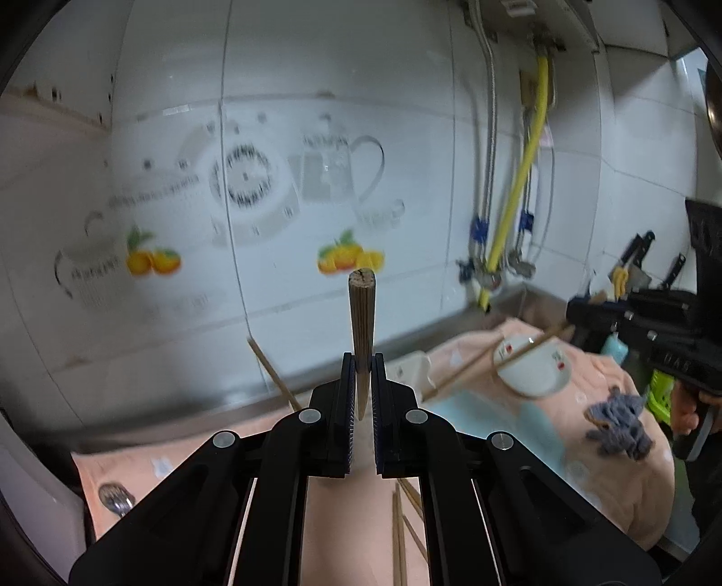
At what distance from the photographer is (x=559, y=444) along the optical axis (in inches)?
13.12

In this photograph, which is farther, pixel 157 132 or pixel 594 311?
pixel 157 132

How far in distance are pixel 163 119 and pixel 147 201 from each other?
84 mm

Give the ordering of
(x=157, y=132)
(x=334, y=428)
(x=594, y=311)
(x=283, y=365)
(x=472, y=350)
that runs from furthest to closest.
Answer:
1. (x=472, y=350)
2. (x=283, y=365)
3. (x=157, y=132)
4. (x=594, y=311)
5. (x=334, y=428)

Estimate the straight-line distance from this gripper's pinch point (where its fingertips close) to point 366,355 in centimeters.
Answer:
2.0

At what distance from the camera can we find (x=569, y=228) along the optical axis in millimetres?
497

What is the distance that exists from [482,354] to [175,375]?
1.839 ft

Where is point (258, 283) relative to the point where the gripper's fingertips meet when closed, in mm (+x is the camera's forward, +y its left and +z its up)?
(176, 121, 44)

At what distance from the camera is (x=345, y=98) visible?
0.875ft

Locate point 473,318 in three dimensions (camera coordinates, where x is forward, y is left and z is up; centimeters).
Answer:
(53.3, -22.4, -5.5)

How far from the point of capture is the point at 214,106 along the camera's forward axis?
0.202 metres

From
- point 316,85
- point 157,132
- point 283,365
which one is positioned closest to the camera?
point 157,132

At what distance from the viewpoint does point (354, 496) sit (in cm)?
30.7

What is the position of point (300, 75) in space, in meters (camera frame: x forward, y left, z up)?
(0.230, 0.069, 0.236)

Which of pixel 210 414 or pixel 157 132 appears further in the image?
pixel 210 414

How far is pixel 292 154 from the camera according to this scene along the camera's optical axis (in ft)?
0.878

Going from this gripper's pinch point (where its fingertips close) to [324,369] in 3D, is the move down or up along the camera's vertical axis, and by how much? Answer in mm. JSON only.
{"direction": "down", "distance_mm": 79}

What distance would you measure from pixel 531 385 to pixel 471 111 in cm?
52.0

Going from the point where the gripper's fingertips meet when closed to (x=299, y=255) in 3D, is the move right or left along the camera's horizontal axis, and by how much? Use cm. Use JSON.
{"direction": "left", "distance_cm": 7.5}

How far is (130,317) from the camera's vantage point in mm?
232

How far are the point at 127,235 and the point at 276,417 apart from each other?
29.9cm

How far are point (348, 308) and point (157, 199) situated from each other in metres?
0.280

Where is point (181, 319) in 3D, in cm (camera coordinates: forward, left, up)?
(26.9, 20.9, -3.3)

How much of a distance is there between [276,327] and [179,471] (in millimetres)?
299

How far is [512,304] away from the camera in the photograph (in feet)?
2.006

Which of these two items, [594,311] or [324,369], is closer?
[594,311]

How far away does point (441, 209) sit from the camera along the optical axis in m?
0.409
